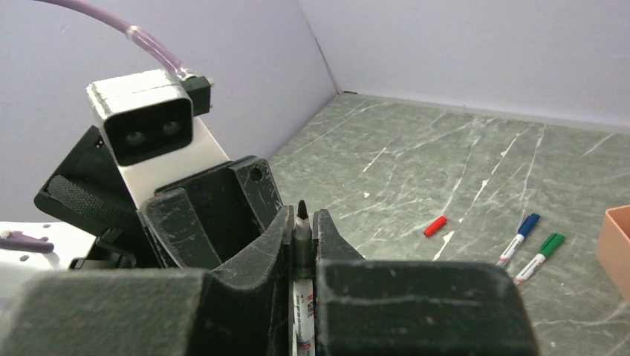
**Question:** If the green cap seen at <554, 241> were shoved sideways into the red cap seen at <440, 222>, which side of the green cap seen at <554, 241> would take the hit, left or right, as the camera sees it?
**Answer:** left

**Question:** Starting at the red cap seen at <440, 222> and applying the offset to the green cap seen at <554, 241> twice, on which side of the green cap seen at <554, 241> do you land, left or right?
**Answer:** right

